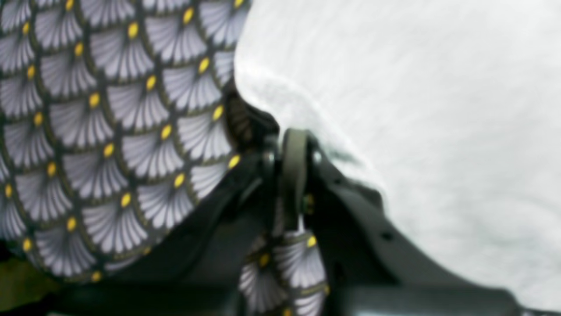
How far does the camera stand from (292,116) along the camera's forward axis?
12.2 centimetres

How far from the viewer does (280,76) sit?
0.131 meters

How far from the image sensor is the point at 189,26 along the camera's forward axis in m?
0.127

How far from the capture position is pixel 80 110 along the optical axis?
122mm

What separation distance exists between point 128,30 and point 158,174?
7.7 cm

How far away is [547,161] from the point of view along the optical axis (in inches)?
5.39

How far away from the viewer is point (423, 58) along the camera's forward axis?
134 millimetres

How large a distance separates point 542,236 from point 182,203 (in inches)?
8.06

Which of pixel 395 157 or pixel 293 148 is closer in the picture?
pixel 293 148

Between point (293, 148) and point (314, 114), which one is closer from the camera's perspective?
point (293, 148)

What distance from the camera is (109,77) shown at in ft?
0.406

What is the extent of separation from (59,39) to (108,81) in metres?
0.033

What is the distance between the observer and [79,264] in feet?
0.389

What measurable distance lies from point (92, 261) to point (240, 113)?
107 mm

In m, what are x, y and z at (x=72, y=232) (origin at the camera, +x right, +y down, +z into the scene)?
(-0.108, 0.037, 0.119)

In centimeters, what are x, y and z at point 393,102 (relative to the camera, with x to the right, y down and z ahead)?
(6.1, -3.2, 13.3)

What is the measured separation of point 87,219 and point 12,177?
0.044 meters

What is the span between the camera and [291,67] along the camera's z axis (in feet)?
0.431

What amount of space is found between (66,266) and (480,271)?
0.222 m

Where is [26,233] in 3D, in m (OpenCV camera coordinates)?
(-0.131, 0.037, 0.118)
